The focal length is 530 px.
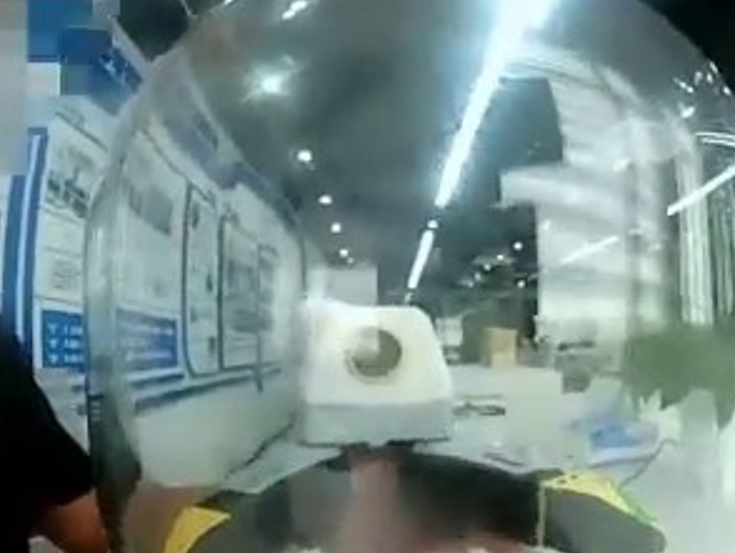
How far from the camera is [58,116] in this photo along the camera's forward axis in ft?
6.006

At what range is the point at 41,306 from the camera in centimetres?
171.0

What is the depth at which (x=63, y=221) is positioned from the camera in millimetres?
1899

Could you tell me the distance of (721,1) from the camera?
215.4 centimetres

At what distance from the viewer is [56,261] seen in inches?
72.24

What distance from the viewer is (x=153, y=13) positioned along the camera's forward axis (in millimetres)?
2505
